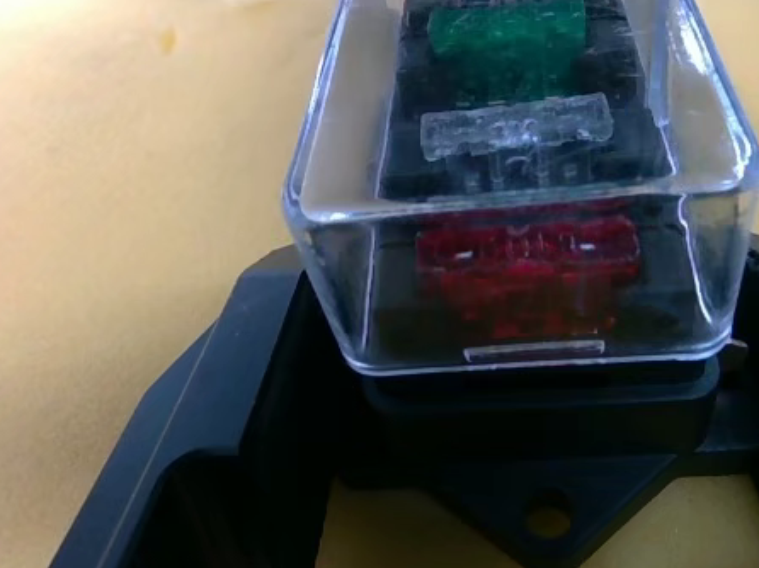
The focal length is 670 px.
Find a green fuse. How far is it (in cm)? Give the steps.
Position in the image: (513, 53)
Edge pixels: (437, 59), (584, 45)
Span in pixels = √((584 − 437)² + (59 − 45)²) = 148 px
Actual span ≈ 1.8 cm
Depth = focal length × actual span / span in pixels = 670 × 1.8 / 148 = 8.1 cm
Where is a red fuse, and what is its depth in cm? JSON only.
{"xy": [538, 281], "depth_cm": 6.4}
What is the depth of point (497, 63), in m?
0.082
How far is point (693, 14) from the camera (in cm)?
8.0
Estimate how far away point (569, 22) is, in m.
0.085
